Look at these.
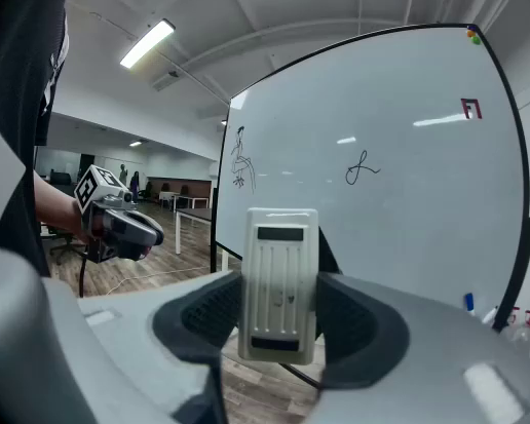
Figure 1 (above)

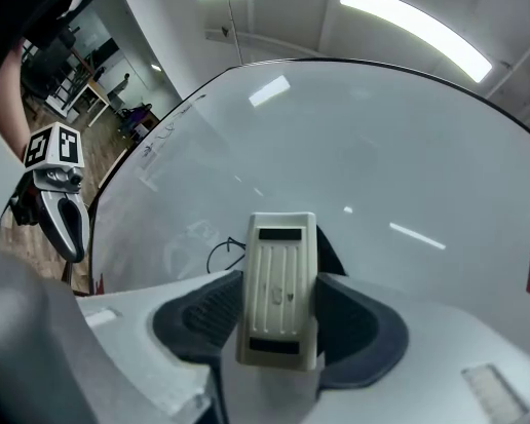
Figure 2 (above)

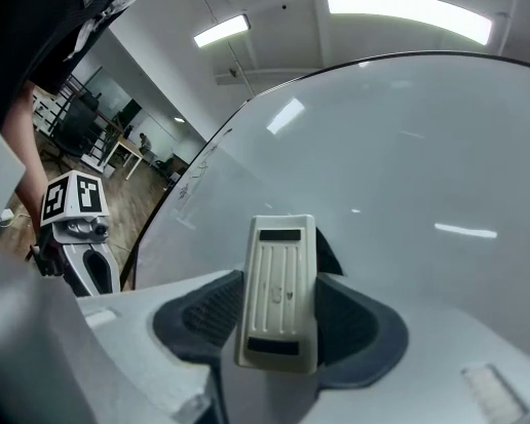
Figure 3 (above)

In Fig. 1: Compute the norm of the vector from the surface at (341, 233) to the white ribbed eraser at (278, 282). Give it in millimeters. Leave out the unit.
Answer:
373
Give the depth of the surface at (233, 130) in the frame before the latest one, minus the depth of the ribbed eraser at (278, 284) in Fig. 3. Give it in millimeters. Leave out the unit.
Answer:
177
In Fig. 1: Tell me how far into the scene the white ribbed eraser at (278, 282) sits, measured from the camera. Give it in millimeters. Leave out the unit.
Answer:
99
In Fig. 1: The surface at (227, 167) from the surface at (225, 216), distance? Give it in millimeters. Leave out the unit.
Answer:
274
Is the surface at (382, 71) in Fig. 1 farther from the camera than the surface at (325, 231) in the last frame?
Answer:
Yes.
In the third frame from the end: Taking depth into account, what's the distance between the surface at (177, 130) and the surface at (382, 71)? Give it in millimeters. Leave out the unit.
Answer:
5152
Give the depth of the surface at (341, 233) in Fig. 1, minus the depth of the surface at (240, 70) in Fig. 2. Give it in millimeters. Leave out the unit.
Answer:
-84
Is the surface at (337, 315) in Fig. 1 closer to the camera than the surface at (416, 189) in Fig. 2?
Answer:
Yes.
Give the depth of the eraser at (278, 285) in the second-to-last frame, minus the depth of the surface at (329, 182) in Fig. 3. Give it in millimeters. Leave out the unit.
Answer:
-56
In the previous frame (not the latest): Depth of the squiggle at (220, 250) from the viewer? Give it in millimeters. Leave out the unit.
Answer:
176
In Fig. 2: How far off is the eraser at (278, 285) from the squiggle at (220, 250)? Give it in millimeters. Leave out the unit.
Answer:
98
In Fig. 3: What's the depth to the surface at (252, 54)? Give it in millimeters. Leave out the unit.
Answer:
2114
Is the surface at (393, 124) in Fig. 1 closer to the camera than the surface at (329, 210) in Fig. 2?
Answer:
No.
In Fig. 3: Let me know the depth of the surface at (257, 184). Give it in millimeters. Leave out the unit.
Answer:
239
